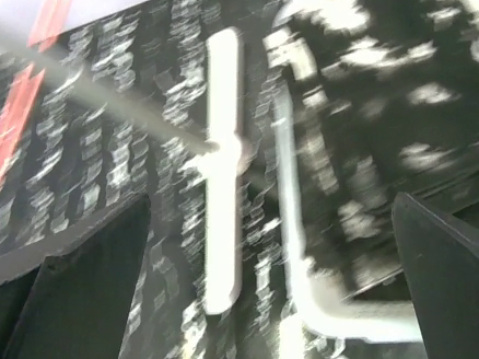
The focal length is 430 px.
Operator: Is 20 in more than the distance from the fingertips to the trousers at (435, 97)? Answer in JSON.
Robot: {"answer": true}
